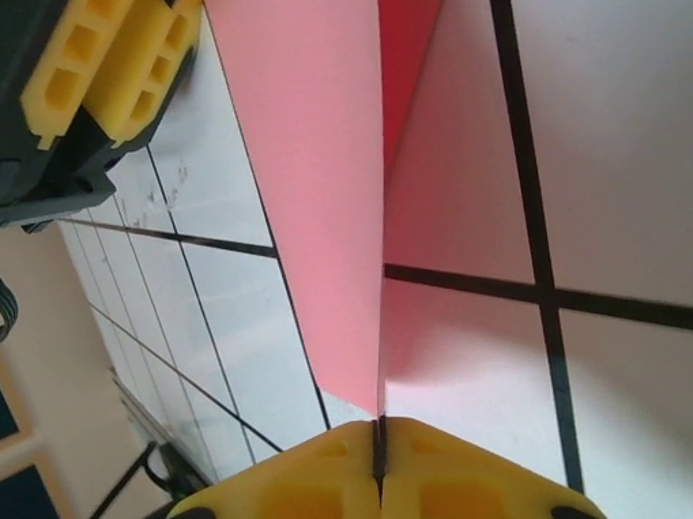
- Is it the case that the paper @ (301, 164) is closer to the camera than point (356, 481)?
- No.
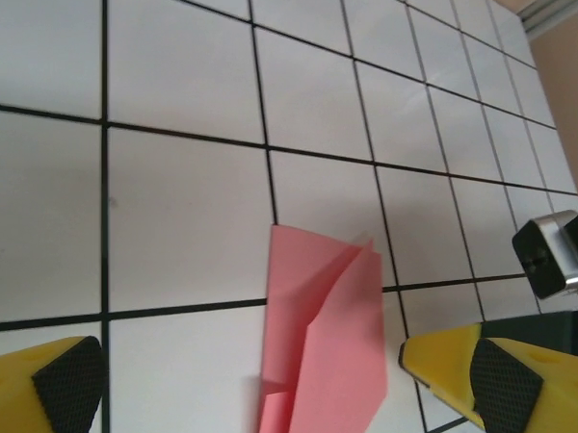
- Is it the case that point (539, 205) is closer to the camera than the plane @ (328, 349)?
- No.
